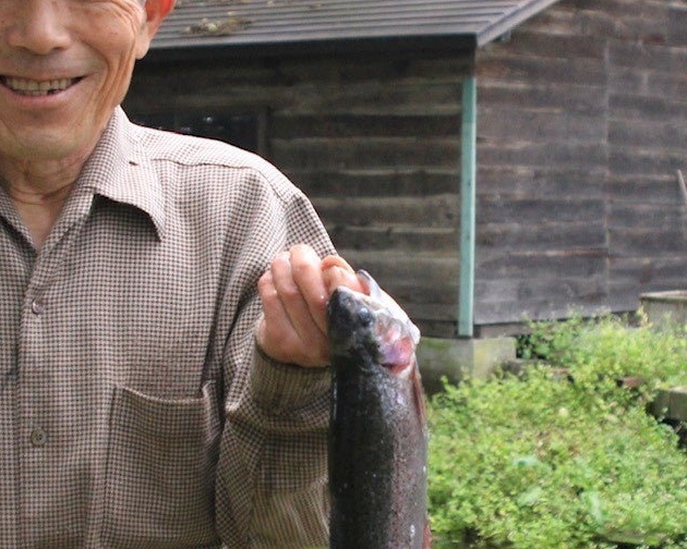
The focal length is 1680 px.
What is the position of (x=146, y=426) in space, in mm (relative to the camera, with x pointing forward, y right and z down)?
(2488, -288, 223)

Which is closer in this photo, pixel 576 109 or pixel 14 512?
pixel 14 512

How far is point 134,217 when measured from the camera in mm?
2573

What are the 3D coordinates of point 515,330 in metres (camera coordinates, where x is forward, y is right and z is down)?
(15.85, 1.63, 0.53)

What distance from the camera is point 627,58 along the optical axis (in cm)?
1735

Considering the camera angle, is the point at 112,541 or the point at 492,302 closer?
the point at 112,541

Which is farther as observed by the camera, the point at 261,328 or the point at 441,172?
the point at 441,172

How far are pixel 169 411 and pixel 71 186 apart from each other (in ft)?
1.32

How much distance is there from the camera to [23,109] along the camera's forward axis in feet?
8.34

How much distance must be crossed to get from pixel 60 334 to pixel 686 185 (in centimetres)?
1611

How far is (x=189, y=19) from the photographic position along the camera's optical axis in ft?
58.4

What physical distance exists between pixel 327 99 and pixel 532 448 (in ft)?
16.9

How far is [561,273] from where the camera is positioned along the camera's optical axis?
16.4m

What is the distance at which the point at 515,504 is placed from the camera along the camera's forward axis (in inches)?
462

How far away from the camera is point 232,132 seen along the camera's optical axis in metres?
17.2

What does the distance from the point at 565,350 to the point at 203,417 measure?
12.8 metres

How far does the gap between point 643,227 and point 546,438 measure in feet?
17.1

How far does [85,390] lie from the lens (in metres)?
2.48

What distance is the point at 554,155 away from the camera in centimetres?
1643

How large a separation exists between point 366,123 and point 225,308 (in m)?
13.7

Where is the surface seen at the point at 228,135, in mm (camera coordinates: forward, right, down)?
(17243, -1177, -1426)
